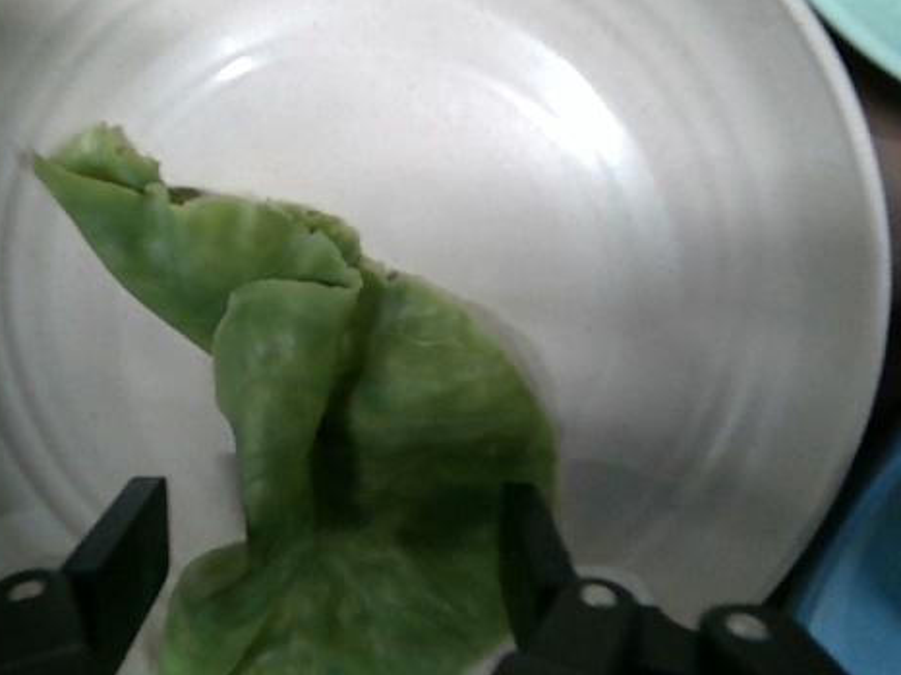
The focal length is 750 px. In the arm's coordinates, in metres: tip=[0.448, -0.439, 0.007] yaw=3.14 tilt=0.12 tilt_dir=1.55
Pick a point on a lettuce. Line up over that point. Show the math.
Lettuce: pixel (381, 416)
Where the gripper would land: (334, 533)
Gap right in the image ~ 0.012 m
Gap up in the image ~ 0.030 m
Image right, in the arm's axes = (cos(yaw), sin(yaw)) = (cos(3.14), sin(3.14)) = (-1.000, 0.002)
Image up, in the arm's axes = (-sin(yaw), cos(yaw)) = (-0.002, -1.000)
Move = gap right * image right + gap up * image up = 0.012 * (-1.000, 0.002) + 0.030 * (-0.002, -1.000) = (-0.012, -0.030) m
Target = tip + move = (0.448, -0.439) + (-0.012, -0.030) = (0.436, -0.469) m
Distance to move = sqrt((-0.012)**2 + (-0.030)**2) = 0.032 m
Lined up already (within 0.02 m)? 0.032 >= 0.02, so no
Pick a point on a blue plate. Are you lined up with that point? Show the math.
Blue plate: pixel (898, 598)
Where the gripper would land: (334, 533)
Gap right in the image ~ 0.132 m
Gap up in the image ~ -0.024 m
Image right, in the arm's axes = (cos(yaw), sin(yaw)) = (cos(3.14), sin(3.14)) = (-1.000, 0.002)
Image up, in the arm's axes = (-sin(yaw), cos(yaw)) = (-0.002, -1.000)
Move = gap right * image right + gap up * image up = 0.132 * (-1.000, 0.002) + (-0.024) * (-0.002, -1.000) = (-0.132, 0.024) m
Target = tip + move = (0.448, -0.439) + (-0.132, 0.024) = (0.316, -0.415) m
Distance to move = sqrt((-0.132)**2 + 0.024**2) = 0.134 m
Lined up (within 0.02 m)? 0.134 >= 0.02, so no
